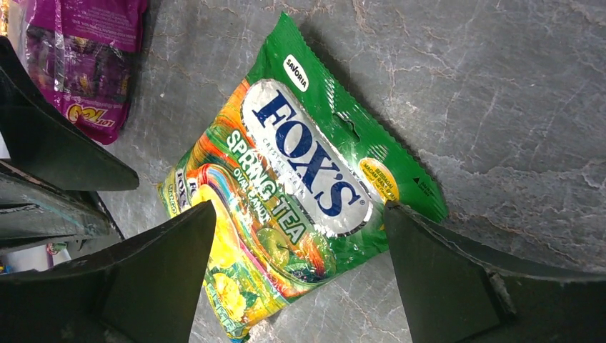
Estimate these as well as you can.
How far does the camera sit from the loose purple bag at pixel (93,50)? Give it in centimetres. Just the number. 25.8
the depth at pixel (449,137)? Give it in centimetres. Just the number. 14.0
Compute the depth of pixel (71,147) in camera coordinates. Give it in centimetres. Just the number. 20.7
How far is pixel (92,97) to pixel (385,171)? Give it in centimetres. Just the number. 26.2
please estimate depth for pixel (270,33)
Give it in centimetres. Just the number. 17.9
